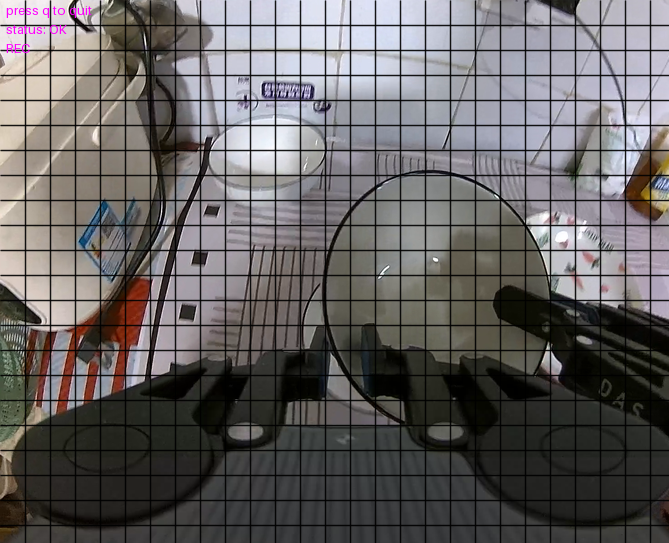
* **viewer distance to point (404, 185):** 169 millimetres
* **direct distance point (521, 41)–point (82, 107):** 426 millimetres
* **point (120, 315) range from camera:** 286 millimetres
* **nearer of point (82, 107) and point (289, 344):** point (82, 107)
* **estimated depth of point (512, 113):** 361 millimetres
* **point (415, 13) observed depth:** 263 millimetres
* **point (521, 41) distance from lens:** 272 millimetres
